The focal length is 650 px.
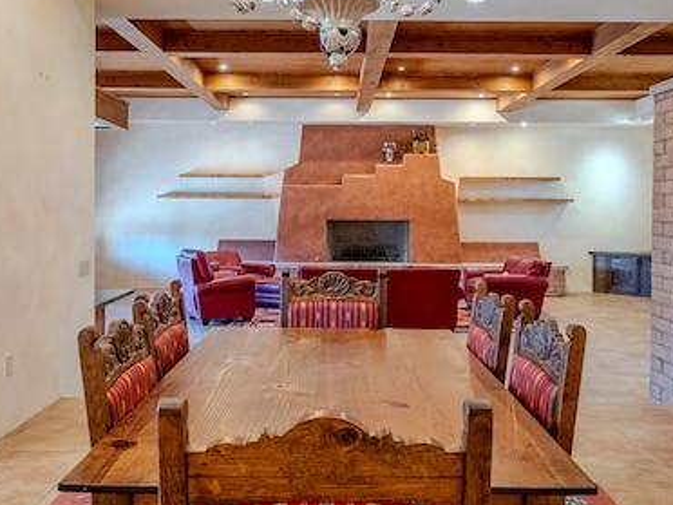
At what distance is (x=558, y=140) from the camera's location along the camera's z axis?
10.4 m

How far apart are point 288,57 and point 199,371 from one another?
447 centimetres

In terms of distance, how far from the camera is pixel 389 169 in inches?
385

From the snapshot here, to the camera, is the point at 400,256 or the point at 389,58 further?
the point at 400,256

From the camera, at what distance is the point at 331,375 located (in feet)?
6.81

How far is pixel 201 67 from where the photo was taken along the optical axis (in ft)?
23.1

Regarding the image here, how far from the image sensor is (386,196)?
976cm

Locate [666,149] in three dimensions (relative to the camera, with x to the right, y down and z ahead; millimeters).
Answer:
(2278, -716, 4431)

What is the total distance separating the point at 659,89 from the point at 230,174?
693cm

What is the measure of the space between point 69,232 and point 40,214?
37cm

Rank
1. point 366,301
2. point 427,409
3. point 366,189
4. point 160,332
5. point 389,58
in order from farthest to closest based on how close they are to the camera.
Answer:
point 366,189
point 389,58
point 366,301
point 160,332
point 427,409

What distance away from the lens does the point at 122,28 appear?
4.67 meters

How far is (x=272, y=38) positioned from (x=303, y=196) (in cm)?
442

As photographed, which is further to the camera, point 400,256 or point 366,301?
point 400,256

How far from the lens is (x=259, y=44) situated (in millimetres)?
5509

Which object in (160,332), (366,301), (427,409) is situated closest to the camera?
(427,409)

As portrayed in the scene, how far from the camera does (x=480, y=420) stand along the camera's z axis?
88cm

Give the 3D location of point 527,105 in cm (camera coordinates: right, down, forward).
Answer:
(256, -198, 859)

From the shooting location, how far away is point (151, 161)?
10.4 m

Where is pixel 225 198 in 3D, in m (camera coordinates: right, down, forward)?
(-1.78, -0.88, 10.31)

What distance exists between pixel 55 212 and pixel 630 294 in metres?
8.86

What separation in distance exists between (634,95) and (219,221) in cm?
631
